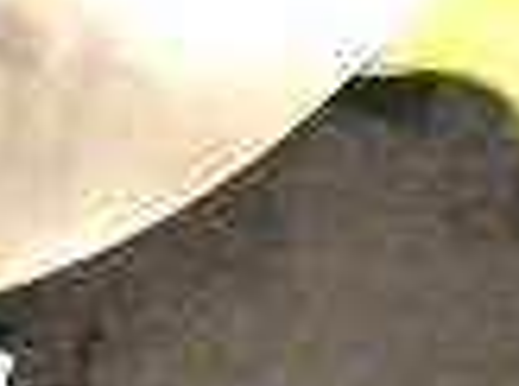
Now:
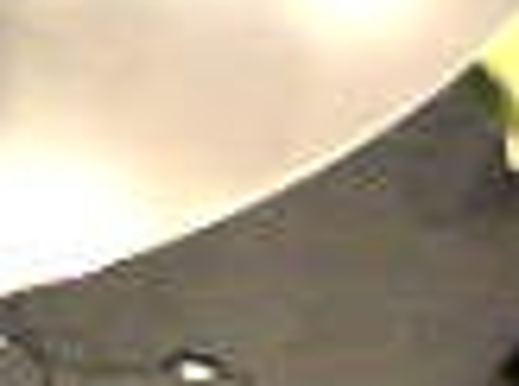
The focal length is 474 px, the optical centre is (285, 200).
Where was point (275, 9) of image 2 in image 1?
[189, 54]
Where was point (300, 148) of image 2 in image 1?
[235, 151]
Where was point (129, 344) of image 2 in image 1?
out of view
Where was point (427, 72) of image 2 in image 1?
[330, 77]
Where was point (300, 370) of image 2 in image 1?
out of view
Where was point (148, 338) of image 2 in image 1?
out of view
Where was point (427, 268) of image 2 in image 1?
[486, 293]
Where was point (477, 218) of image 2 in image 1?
out of view
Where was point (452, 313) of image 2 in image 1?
out of view
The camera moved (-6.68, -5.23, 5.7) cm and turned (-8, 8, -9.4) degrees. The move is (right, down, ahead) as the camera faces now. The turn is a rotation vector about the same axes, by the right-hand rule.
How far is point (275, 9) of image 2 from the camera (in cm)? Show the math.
In image 1: (189, 54)
Lens distortion: too large to triangulate
Depth by eye ≈ 17.6 cm
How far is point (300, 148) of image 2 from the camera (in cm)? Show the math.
In image 1: (235, 151)
Lens distortion: small
Corrected for the turn = (235, 151) rotated by (8, -8, 9.4) degrees = (179, 67)
Disparity in x = 179 − 300 = -121 px
Pixels from centre = 179 − 285 = -106 px
Depth = (focal length × move right − pixels from centre × move ahead) / disparity = (474 × (-6.68) − (-106) × 5.7) / (-121) = (-3166.32 − (-604.2)) / (-121) = -2562.12 / (-121) = 21.2 cm
